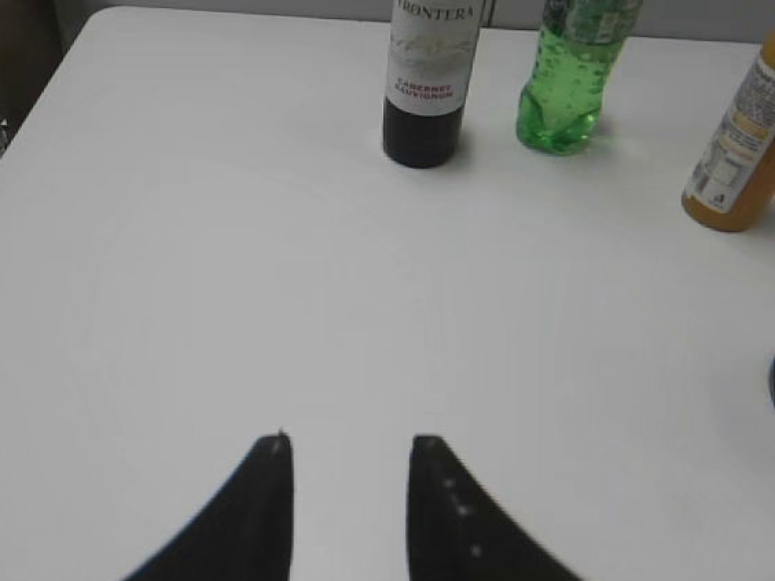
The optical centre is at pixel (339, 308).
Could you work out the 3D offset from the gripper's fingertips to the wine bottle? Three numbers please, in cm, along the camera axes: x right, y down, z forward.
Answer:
(6.0, -19.5, 34.8)
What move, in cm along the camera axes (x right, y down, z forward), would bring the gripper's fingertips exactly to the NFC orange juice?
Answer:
(25.3, -14.0, 31.8)
